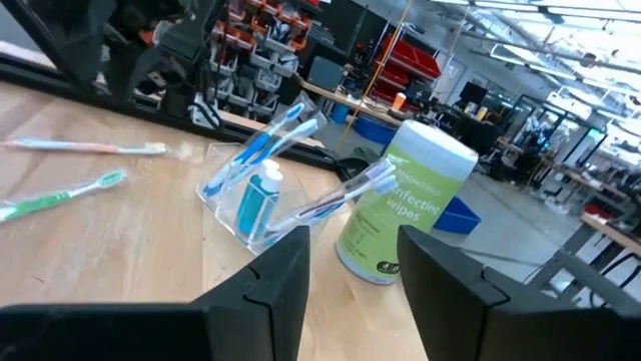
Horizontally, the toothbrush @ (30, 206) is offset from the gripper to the left.
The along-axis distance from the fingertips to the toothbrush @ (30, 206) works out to one hundred eighty-nine millimetres.
